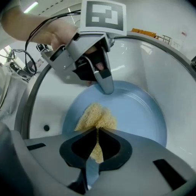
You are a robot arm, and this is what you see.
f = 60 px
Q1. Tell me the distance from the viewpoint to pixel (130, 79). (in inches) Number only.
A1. 7.0

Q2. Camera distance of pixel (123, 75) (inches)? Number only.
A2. 7.1

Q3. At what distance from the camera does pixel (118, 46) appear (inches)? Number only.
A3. 6.6

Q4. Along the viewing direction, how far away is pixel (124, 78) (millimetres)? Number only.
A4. 180

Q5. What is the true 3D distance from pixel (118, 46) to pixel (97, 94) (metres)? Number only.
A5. 0.203

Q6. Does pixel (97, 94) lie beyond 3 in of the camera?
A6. yep

